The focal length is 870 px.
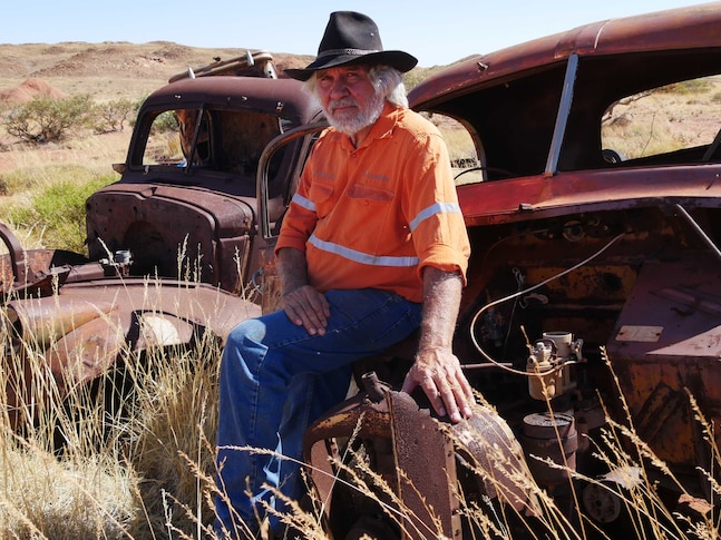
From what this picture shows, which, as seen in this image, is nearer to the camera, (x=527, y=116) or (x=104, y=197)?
(x=527, y=116)

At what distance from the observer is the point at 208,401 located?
13.7ft

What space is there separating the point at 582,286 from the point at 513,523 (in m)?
1.03

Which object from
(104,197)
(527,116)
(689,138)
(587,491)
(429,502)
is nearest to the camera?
(429,502)

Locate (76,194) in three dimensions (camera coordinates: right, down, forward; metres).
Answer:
(-3.42, -0.91, 10.56)

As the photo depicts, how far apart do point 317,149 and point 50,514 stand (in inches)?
69.5

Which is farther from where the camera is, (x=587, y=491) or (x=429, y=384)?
(x=587, y=491)

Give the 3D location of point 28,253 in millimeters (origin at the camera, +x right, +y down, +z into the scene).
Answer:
(-2132, -107, 5646)

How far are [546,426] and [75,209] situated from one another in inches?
335

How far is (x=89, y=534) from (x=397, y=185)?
178cm

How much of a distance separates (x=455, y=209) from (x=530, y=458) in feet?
2.76

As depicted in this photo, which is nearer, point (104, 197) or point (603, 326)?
point (603, 326)

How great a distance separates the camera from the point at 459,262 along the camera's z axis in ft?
9.23

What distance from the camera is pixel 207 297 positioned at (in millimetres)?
4949

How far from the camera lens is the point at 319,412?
3331mm

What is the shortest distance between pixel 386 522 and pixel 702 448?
1038mm

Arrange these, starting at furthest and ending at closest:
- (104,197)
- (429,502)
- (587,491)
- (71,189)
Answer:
(71,189), (104,197), (587,491), (429,502)

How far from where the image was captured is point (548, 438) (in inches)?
106

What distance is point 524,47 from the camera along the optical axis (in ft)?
12.9

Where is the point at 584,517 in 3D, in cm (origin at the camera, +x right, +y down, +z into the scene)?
(76, 84, 294)

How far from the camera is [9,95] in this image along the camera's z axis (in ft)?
145

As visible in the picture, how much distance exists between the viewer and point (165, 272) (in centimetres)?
586

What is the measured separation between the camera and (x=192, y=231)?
5.58 m
